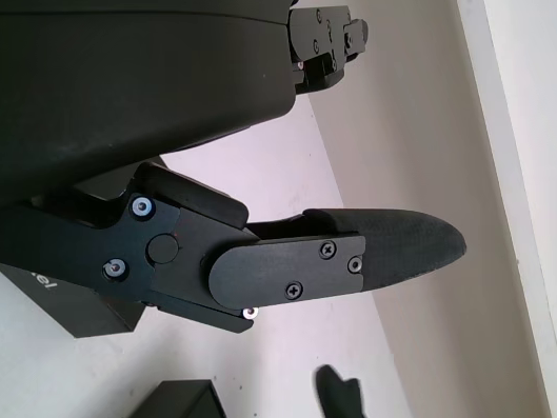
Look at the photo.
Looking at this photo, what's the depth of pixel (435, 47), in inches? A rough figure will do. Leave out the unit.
19
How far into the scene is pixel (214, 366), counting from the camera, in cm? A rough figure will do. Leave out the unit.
24
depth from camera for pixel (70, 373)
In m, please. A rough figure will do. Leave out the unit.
0.16
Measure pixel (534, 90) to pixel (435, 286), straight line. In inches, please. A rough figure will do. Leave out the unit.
11
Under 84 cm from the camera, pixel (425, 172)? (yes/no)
yes
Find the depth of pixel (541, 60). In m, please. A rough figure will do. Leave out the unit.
0.48
